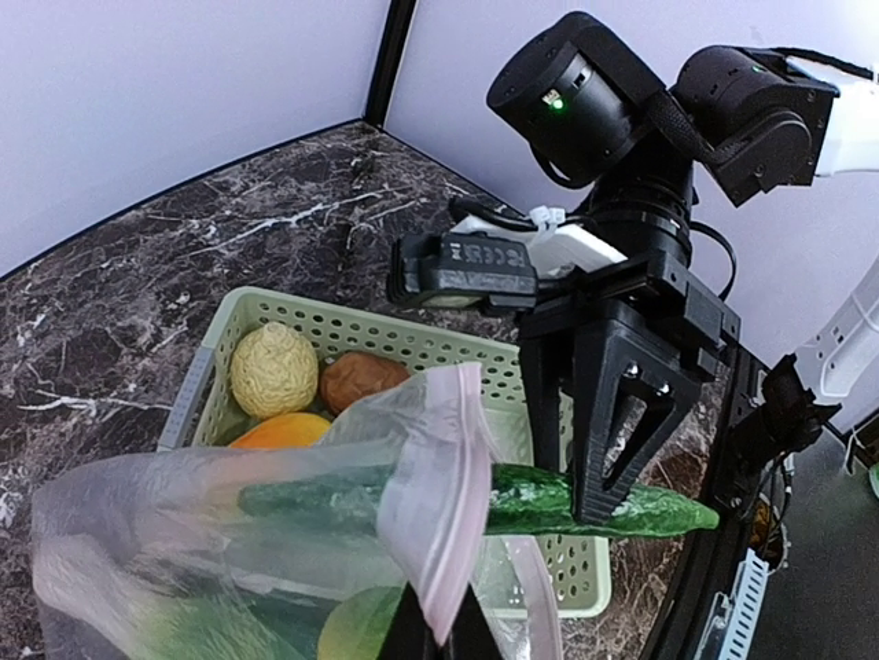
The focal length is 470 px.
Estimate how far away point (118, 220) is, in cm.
46.2
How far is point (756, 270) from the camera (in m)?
0.560
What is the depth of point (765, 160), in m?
0.167
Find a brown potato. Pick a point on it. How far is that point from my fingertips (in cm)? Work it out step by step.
Where the fingertips would meet: at (439, 581), depth: about 9.2 cm
Brown potato: at (359, 374), depth: about 35.4 cm
Forward = object depth - fingertip depth = 35.4 - 9.2 = 26.2 cm
Right of the fingertips: about -5.5 cm
Down from the fingertips: about -2.2 cm
Distance = sqrt(forward^2 + right^2 + down^2) = sqrt(26.2^2 + (-5.5)^2 + (-2.2)^2) = 26.9 cm
